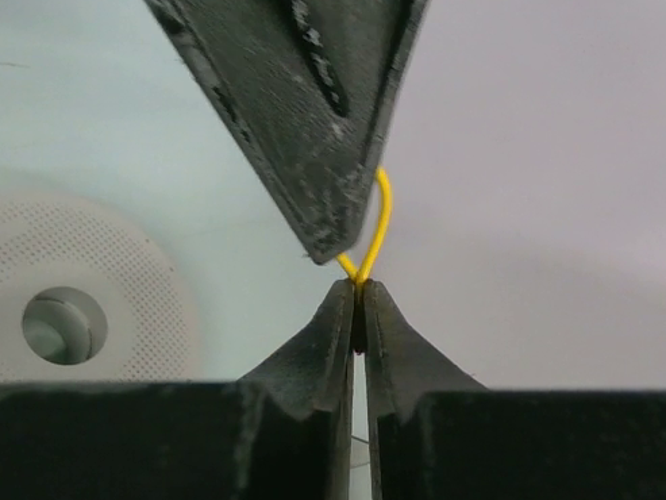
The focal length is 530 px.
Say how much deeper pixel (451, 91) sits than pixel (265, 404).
approx. 62.7 cm
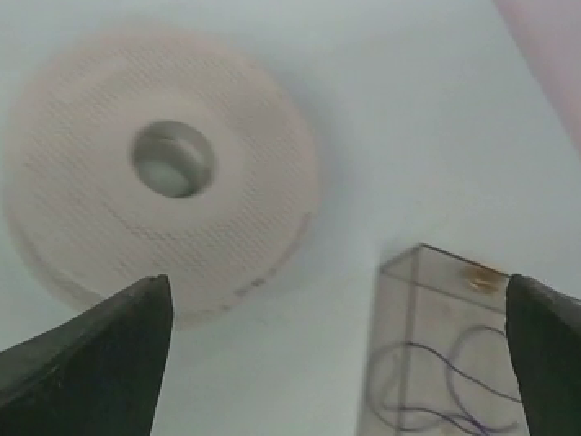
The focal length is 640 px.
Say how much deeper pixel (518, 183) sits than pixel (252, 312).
approx. 15.1 cm
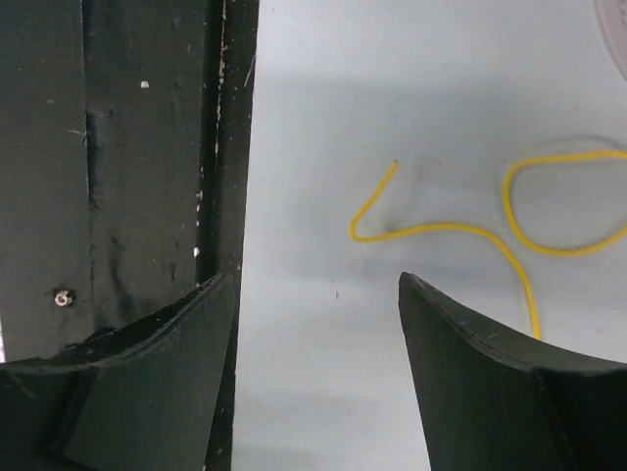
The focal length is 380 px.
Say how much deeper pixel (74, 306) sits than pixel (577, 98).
approx. 3.3 cm
